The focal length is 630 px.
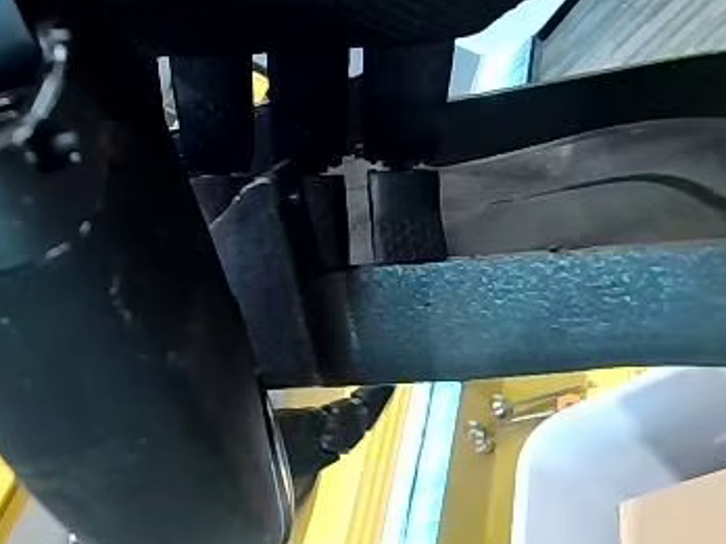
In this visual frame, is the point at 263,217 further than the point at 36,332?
Yes

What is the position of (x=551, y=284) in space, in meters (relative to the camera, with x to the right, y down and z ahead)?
(0.024, 0.001, 0.089)

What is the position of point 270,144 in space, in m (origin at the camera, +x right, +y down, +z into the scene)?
(-0.017, -0.023, 0.113)

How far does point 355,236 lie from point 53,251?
0.187 ft

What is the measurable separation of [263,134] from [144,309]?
0.198ft

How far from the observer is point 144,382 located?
6.3cm

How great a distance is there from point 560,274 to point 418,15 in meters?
0.038

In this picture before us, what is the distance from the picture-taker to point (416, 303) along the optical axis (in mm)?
90

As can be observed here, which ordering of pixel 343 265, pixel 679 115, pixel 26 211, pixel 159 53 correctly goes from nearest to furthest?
pixel 26 211 → pixel 159 53 → pixel 343 265 → pixel 679 115

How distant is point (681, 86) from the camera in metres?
0.141

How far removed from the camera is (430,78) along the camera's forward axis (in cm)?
10.6

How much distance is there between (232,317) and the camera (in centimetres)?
7.5

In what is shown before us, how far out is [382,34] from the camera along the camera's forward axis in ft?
0.258

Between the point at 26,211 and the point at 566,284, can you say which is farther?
the point at 566,284

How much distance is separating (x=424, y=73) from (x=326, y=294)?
4.0cm

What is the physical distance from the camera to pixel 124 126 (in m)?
0.057

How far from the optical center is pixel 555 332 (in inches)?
3.61

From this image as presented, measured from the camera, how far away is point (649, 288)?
8.9cm

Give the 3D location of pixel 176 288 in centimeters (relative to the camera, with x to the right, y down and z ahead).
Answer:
(-2.0, 0.2, 6.4)

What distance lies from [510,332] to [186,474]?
0.047 meters

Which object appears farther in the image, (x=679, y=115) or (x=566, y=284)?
(x=679, y=115)

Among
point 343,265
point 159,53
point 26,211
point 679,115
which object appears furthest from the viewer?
point 679,115
